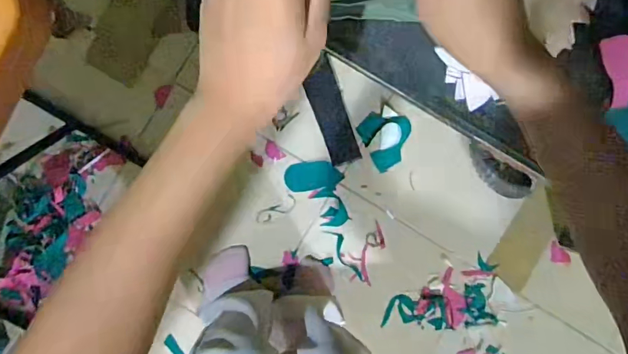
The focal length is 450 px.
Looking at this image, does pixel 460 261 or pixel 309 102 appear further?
pixel 460 261

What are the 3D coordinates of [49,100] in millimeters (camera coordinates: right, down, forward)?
(-519, -150, 875)

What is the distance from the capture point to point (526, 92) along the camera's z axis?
27.9cm

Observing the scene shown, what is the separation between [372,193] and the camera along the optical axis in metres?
1.003

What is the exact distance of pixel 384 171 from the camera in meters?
1.002

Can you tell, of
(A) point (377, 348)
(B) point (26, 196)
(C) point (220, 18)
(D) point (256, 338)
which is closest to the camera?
(C) point (220, 18)

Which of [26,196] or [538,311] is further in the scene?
[538,311]

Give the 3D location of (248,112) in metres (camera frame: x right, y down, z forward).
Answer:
(-0.037, -0.036, 0.251)

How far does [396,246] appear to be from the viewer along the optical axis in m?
1.021

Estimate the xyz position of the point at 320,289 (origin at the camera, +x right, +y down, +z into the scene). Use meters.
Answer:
(0.015, 0.250, 0.990)

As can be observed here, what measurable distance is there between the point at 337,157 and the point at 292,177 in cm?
10.8

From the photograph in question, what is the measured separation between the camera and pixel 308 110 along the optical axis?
953 millimetres

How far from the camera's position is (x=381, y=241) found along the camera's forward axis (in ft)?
3.327

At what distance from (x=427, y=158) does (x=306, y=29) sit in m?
0.795

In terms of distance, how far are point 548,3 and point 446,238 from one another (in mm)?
756

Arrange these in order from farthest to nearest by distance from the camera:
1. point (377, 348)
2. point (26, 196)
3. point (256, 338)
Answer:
1. point (377, 348)
2. point (26, 196)
3. point (256, 338)

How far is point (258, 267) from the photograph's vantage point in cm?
97.0

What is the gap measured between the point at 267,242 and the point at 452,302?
0.469 m

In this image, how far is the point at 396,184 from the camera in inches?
39.69

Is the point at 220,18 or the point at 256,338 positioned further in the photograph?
the point at 256,338

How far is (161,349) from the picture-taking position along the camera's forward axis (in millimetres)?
1030

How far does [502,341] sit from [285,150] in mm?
706

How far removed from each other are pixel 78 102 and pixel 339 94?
0.537m
